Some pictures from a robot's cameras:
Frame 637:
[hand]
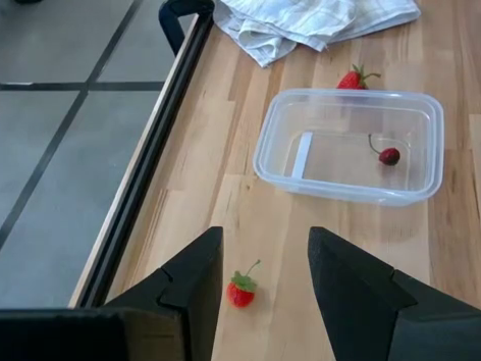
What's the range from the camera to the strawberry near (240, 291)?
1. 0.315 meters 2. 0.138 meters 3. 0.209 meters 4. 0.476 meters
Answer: 1.
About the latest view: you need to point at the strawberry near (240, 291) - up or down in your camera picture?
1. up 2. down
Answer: 2.
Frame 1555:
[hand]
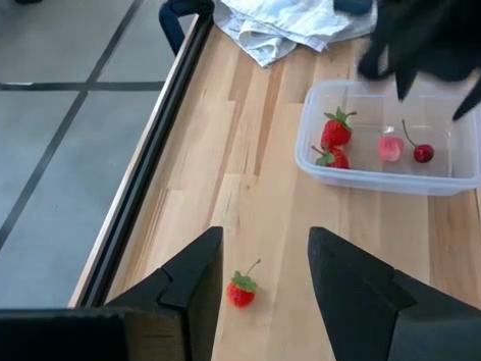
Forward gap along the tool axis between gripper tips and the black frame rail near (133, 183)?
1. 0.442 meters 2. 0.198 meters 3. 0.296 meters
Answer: 3.
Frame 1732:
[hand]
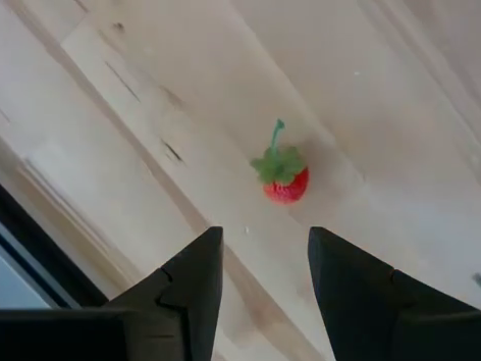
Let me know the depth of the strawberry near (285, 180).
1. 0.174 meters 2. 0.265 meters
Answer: 1.
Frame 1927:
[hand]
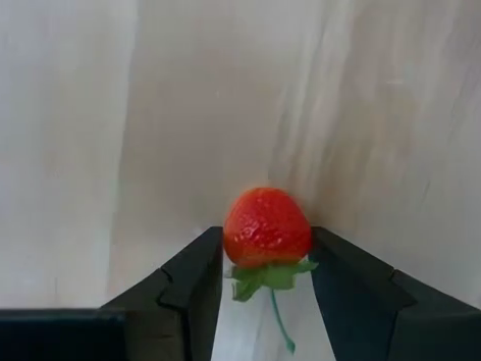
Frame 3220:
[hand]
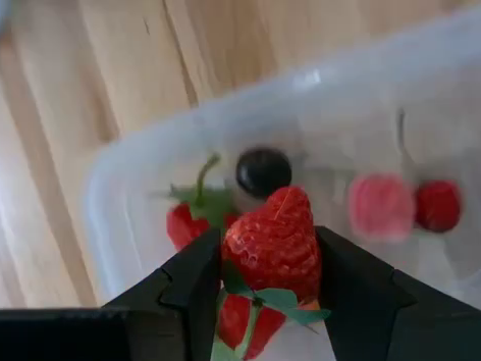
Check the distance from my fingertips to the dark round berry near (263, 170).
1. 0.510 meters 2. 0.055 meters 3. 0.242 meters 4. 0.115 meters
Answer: 2.
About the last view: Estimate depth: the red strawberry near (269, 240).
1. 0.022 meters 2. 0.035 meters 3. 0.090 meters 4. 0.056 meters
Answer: 3.
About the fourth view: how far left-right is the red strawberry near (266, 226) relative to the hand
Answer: Left 0.003 meters
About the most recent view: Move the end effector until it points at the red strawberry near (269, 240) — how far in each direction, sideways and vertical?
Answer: Left 0.003 meters, then up 0.011 meters
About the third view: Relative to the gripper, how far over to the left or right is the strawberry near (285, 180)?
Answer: Right 0.013 meters
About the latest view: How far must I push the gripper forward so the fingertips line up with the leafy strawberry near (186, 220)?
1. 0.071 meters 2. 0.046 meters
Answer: 2.
